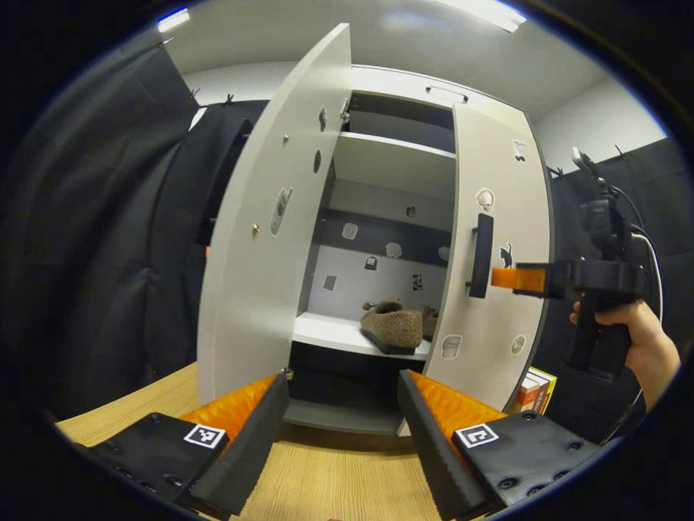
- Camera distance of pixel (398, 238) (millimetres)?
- 689 mm
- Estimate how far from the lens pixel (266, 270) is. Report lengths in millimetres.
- 239 mm
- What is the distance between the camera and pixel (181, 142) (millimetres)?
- 781 mm
